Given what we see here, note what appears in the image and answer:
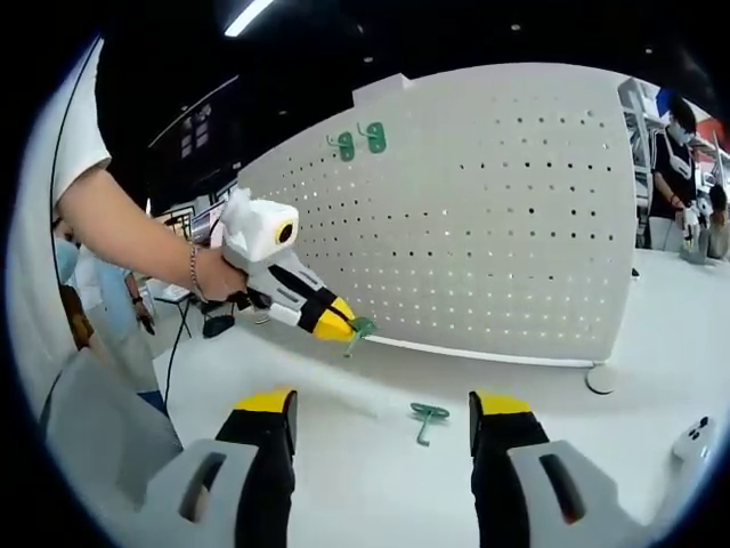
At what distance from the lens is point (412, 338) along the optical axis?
369 mm

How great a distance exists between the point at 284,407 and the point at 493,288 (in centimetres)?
26.5

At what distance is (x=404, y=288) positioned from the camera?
343 mm

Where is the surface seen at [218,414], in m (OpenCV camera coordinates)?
(-0.233, 0.196, 0.252)

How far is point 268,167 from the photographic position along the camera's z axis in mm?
407

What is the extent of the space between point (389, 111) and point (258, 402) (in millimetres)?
327

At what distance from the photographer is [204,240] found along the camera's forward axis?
30.38 inches

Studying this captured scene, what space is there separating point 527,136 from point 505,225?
0.354ft

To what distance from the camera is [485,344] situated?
1.002ft

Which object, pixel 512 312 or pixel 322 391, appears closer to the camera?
pixel 512 312

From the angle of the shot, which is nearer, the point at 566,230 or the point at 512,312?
the point at 566,230

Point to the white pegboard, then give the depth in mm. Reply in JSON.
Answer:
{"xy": [502, 206], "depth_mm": 235}

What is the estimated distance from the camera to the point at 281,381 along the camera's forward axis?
32.9 cm

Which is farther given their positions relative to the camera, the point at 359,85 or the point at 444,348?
the point at 359,85

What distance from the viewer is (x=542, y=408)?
7.86 inches

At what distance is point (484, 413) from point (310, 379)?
0.994ft

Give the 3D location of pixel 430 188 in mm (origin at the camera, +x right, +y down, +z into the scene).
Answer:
(63, -110, 272)

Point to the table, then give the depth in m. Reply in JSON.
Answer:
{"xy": [376, 468], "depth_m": 0.181}

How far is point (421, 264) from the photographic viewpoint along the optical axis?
31.6 cm
